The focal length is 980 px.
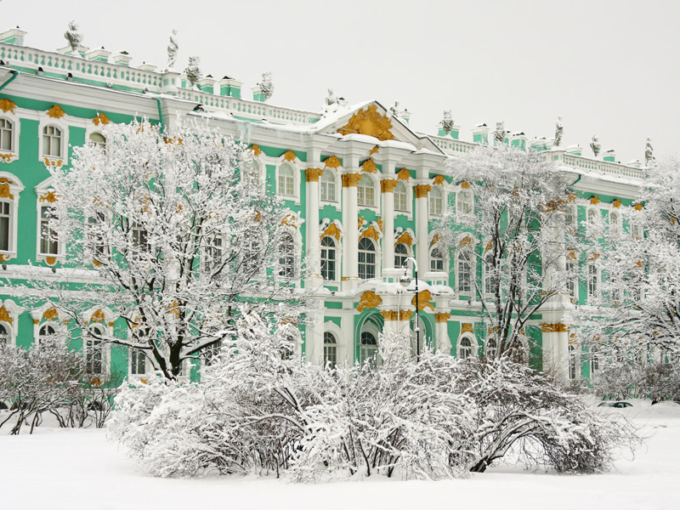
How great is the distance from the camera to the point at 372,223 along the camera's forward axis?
4400 centimetres

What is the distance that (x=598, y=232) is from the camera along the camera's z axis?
3963 centimetres

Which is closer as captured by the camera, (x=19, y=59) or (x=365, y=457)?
(x=365, y=457)

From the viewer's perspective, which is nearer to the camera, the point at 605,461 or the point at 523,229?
the point at 605,461

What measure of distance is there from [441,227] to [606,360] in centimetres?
1059

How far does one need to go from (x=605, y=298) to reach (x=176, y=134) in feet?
60.7

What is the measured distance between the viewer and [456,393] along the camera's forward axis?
1788 cm

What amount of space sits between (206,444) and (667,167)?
90.7 ft

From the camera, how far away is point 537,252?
157 ft

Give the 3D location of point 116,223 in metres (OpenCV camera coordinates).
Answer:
(-6.47, -0.92, 28.51)

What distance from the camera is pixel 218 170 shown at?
2886 centimetres

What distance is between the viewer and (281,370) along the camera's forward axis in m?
16.9

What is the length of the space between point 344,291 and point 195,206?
15.1m

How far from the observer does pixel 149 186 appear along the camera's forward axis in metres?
30.5

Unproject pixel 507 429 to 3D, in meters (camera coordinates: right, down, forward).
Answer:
(2.94, 3.06, 17.24)

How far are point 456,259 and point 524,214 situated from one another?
192 inches

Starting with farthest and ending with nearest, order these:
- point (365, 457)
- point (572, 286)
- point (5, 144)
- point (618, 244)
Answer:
point (572, 286)
point (618, 244)
point (5, 144)
point (365, 457)

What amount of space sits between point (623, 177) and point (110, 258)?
35219 millimetres

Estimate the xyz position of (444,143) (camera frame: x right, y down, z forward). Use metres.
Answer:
(5.09, -5.42, 47.72)

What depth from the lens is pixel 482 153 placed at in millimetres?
43724

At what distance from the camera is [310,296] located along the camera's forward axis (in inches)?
1267

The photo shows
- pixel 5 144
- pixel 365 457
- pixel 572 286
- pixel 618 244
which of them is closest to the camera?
pixel 365 457

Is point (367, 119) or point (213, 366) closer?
point (213, 366)
